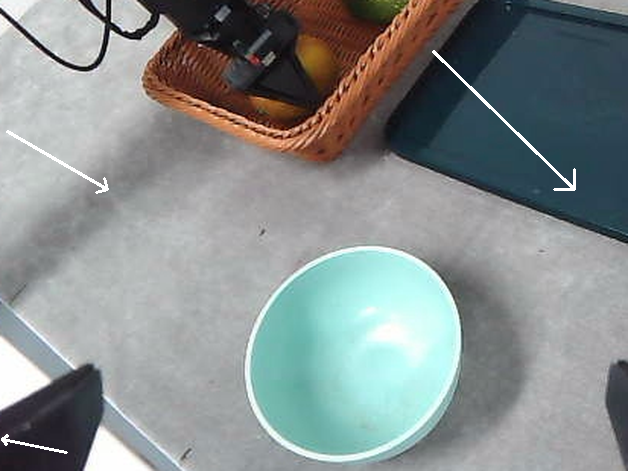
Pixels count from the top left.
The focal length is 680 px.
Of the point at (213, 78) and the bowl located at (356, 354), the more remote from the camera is the point at (213, 78).
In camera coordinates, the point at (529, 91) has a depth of 47 cm.
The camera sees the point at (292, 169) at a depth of 52 cm.
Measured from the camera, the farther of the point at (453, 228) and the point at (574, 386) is the point at (453, 228).
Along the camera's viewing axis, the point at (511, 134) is 45 cm out.
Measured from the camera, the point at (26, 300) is 55 cm away.
